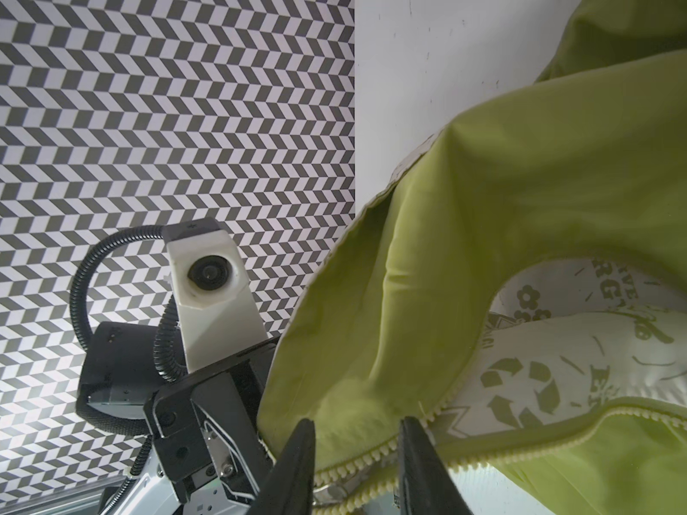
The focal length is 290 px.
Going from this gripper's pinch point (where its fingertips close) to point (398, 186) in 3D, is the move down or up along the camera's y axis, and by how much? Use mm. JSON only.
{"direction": "up", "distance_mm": 90}

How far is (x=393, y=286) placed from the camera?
12.5cm

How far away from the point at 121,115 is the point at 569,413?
2.154 ft

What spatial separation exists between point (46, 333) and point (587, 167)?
819mm

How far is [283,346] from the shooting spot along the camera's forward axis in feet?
0.49

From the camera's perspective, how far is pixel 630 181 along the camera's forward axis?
0.13 meters

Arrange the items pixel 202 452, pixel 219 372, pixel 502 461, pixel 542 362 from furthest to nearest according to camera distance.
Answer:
pixel 219 372
pixel 542 362
pixel 502 461
pixel 202 452

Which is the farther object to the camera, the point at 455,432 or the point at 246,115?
the point at 246,115

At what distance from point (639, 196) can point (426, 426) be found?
0.434 feet

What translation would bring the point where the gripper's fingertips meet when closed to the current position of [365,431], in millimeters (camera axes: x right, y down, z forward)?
(11, 9, 15)

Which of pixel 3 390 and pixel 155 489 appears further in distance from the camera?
pixel 3 390

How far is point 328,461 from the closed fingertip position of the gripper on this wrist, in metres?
0.02

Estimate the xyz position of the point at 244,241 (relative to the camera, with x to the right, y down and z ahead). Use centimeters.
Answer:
(-21.6, -3.0, 63.2)

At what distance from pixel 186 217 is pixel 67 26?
295mm

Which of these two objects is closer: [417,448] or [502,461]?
[417,448]

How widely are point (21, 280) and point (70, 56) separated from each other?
0.37 meters

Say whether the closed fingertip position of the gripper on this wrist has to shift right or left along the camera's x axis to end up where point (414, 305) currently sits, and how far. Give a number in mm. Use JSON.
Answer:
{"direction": "right", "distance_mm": 33}

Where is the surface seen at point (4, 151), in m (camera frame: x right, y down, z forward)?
(-0.520, -0.151, 0.440)

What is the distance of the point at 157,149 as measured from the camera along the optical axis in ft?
1.71

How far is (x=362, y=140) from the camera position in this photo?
21.38 inches

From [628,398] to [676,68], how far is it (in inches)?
4.95

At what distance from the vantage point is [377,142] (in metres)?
0.48

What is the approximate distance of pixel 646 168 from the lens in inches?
4.78

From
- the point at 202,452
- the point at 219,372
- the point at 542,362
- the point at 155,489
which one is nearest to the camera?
the point at 202,452

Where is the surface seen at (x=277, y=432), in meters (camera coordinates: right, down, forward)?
(-0.029, 0.073, 0.124)

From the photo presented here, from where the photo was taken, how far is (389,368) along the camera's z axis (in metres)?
0.12

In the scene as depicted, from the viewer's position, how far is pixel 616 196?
0.436 feet
